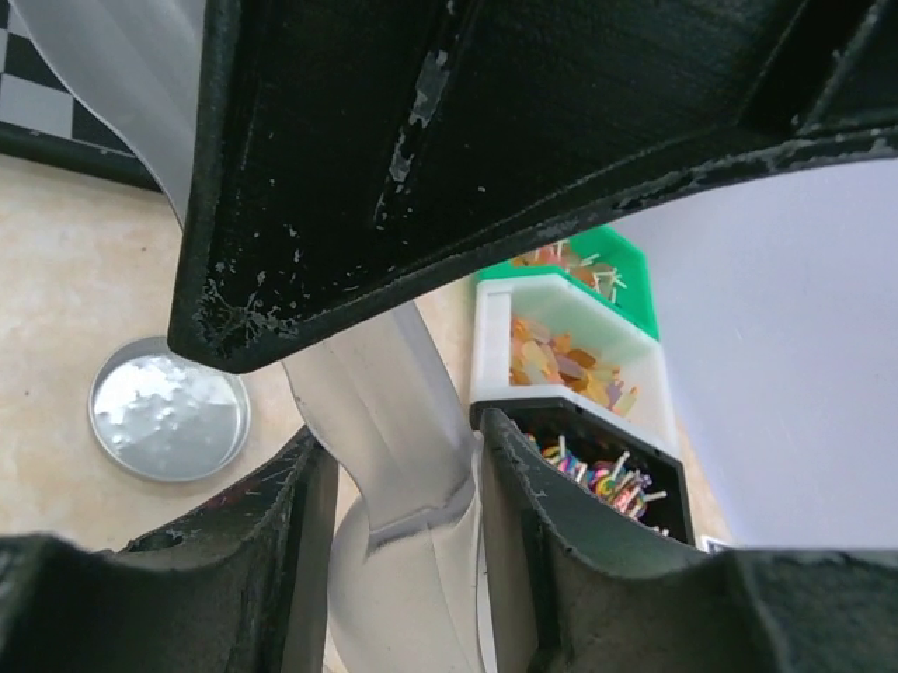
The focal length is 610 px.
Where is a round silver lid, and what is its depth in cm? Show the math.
Position in the image: (170, 410)
Edge pixels: (96, 377), (237, 452)
Apparent size = √((237 - 96)² + (452 - 377)²) = 160 px
Physical size ≈ 8.5 cm
Depth = focal length × physical size / apparent size = 610 × 8.5 / 160 = 32.4 cm
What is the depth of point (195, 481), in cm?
32.8
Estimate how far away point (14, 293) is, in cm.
31.5
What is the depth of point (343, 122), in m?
0.069
